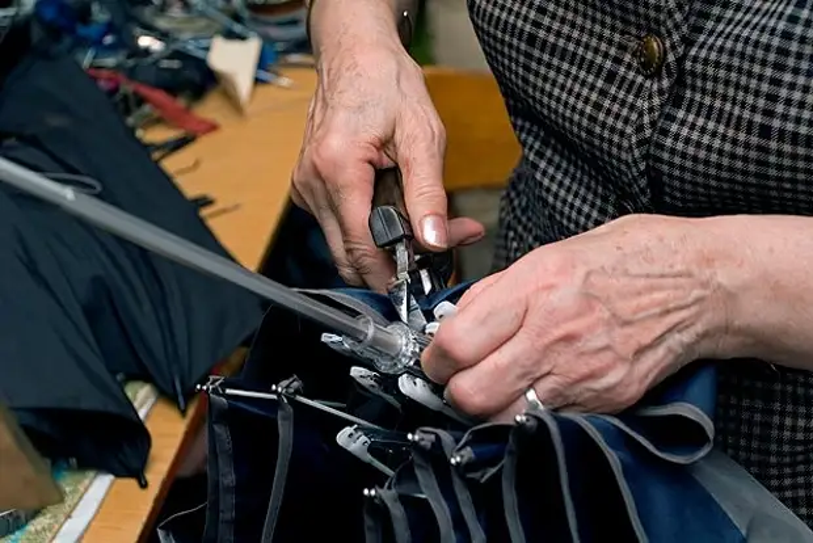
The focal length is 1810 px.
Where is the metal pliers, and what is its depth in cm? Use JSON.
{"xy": [404, 253], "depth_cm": 72.3}
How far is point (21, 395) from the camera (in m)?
0.770
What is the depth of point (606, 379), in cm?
64.8
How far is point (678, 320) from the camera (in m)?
0.656
